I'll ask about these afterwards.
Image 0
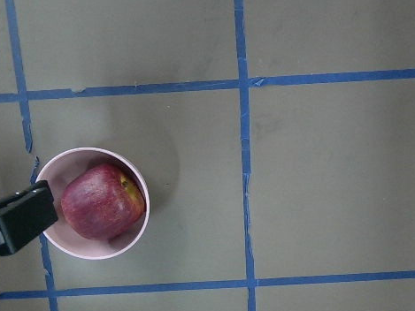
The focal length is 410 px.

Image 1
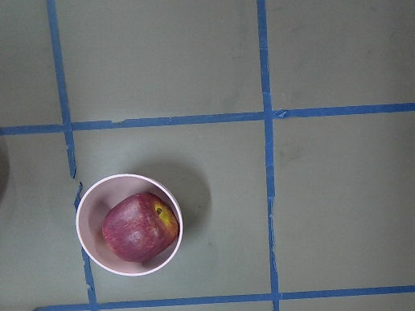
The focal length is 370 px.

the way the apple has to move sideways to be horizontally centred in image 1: right.
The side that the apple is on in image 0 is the left.
